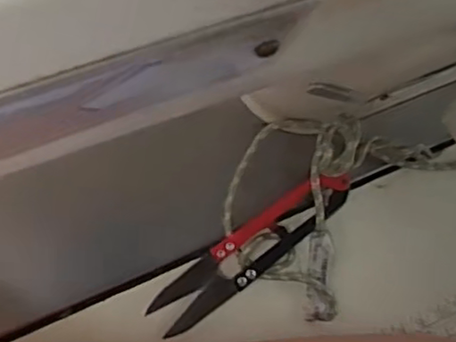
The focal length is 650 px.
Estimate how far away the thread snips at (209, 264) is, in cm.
29.0
